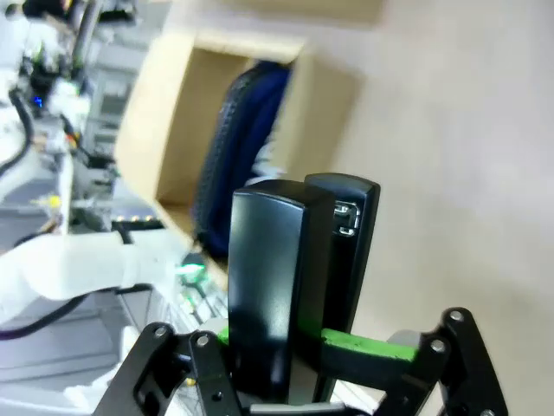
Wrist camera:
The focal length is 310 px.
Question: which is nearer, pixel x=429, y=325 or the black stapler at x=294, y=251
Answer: the black stapler at x=294, y=251

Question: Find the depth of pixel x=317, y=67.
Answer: 24 centimeters

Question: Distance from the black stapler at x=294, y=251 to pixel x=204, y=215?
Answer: 24 centimeters

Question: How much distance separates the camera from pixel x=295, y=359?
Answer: 9 centimeters

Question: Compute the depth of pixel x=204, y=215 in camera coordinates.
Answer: 31 centimeters

